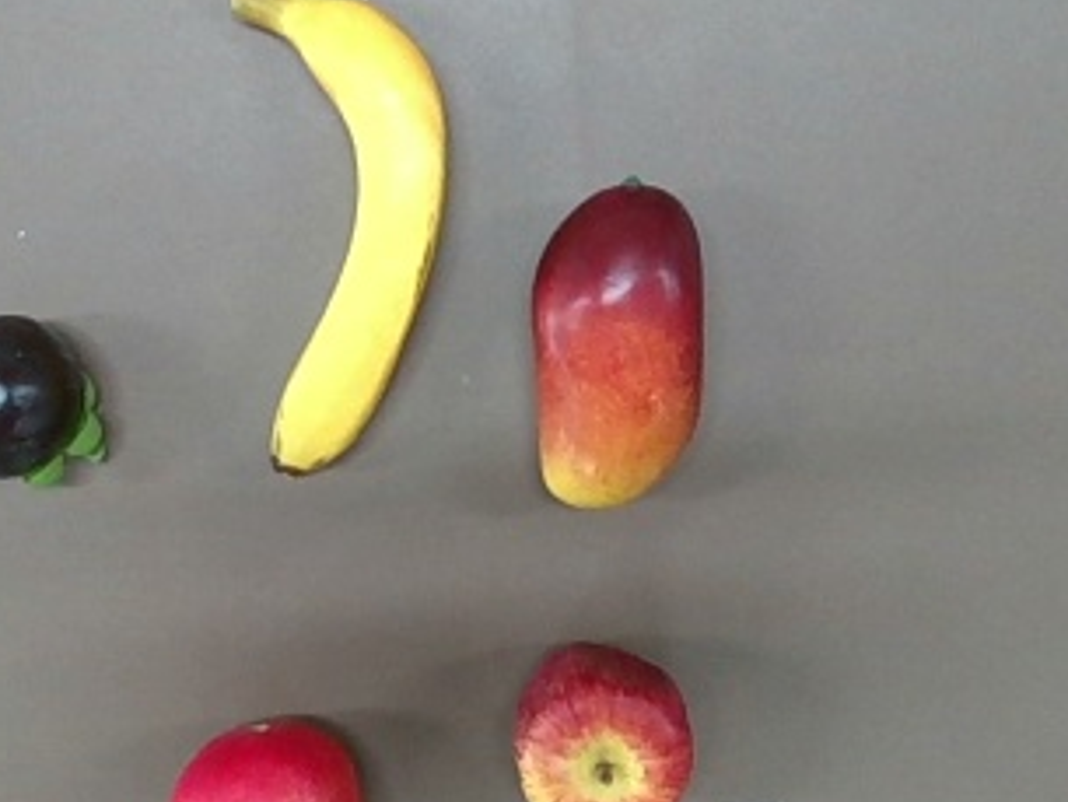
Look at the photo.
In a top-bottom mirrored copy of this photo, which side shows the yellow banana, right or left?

left

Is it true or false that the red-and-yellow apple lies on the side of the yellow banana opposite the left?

true

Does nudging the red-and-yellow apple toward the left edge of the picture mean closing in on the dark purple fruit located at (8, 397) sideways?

yes

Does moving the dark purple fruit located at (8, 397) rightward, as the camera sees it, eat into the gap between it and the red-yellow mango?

yes

